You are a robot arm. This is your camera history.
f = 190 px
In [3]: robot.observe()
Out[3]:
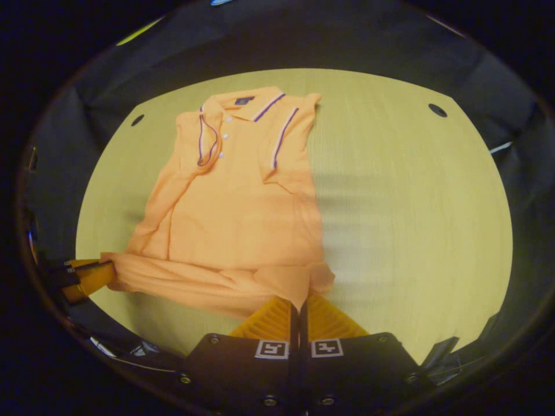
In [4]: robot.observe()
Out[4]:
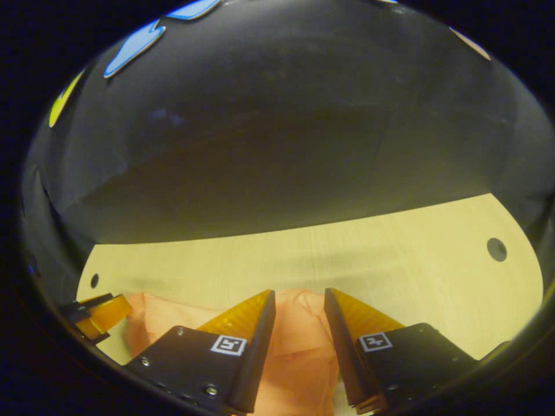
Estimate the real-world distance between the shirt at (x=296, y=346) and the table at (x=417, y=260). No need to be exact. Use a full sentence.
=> In the real scene, the shirt at (x=296, y=346) and the table at (x=417, y=260) are separated by 201 millimeters, point to point.
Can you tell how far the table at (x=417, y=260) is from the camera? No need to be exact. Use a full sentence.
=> Seen from the camera, the table at (x=417, y=260) lies at a depth of 190 millimeters.
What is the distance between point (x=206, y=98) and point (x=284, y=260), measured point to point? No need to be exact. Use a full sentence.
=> Point (x=284, y=260) lies at a distance from point (x=206, y=98) of about 247 millimeters.
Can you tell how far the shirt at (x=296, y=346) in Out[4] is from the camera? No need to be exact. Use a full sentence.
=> Along the camera's viewing axis, the shirt at (x=296, y=346) in Out[4] is 141 millimeters out.
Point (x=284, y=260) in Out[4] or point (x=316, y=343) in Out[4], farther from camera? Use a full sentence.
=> For point (x=284, y=260) in Out[4] versus point (x=316, y=343) in Out[4], the deeper object is point (x=284, y=260) in Out[4].
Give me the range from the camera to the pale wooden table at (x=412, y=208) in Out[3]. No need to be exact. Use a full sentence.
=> Looking through the camera, the pale wooden table at (x=412, y=208) in Out[3] is about 199 millimeters away.
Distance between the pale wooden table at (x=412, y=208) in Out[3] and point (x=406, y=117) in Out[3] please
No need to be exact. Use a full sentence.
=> A straight line from the pale wooden table at (x=412, y=208) in Out[3] to point (x=406, y=117) in Out[3] would be 229 millimeters long.
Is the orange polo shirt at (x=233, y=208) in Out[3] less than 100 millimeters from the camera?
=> no
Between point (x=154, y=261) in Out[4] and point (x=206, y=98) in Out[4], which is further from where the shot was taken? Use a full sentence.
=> Between point (x=206, y=98) in Out[4] and point (x=154, y=261) in Out[4], the greater distance from the camera belongs to point (x=154, y=261) in Out[4].
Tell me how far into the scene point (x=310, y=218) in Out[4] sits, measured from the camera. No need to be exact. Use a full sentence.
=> Point (x=310, y=218) in Out[4] is at a depth of 285 millimeters.
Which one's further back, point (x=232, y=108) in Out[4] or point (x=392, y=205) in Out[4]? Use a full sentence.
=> Comparing point (x=232, y=108) in Out[4] with point (x=392, y=205) in Out[4], the object at greater depth is point (x=392, y=205) in Out[4].
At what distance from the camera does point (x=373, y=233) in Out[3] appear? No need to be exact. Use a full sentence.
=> Point (x=373, y=233) in Out[3] has a depth from the camera of 198 millimeters.
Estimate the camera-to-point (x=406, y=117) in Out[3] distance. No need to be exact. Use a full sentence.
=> Measured from the camera, point (x=406, y=117) in Out[3] is 260 millimeters away.
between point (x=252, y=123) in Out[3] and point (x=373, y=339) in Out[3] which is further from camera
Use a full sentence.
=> Of the pair point (x=252, y=123) in Out[3] and point (x=373, y=339) in Out[3], the one farther out is point (x=252, y=123) in Out[3].
